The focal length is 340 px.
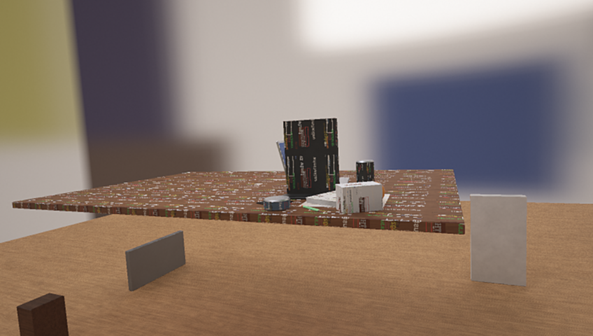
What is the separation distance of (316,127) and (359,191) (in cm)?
39.0

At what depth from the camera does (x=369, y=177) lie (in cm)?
125.4

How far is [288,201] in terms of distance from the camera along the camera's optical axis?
1066mm

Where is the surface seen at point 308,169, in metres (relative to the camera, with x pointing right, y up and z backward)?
(0.046, -0.007, -1.299)

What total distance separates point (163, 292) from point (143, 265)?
286 millimetres

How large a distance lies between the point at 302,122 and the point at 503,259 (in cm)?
190.2

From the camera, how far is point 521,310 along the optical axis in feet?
6.572

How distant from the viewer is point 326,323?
6.462ft

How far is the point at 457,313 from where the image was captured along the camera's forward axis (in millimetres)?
2009

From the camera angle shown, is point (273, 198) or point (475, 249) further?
point (475, 249)

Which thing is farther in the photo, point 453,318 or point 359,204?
point 453,318

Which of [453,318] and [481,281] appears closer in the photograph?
[453,318]

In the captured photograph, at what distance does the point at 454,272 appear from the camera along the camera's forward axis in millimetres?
2578

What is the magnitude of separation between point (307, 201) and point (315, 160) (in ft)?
0.654

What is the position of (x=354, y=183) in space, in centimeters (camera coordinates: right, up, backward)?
(17.2, -4.6, -101.4)

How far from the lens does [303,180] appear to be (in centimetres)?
130.8

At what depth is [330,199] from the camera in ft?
3.611
